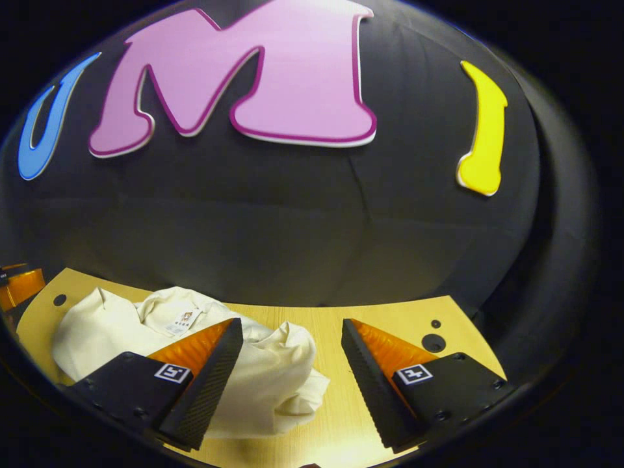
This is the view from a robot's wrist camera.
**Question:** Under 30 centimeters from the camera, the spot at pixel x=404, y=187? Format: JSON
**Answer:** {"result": true}

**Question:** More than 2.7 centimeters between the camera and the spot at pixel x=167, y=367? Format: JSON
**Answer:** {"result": true}

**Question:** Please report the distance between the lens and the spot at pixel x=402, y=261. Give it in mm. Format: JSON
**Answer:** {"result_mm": 334}

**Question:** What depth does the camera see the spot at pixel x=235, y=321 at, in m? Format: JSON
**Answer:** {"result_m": 0.133}

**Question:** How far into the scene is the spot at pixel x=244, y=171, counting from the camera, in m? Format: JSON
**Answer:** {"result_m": 0.214}

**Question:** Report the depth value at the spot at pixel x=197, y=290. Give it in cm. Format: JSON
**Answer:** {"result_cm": 33.1}

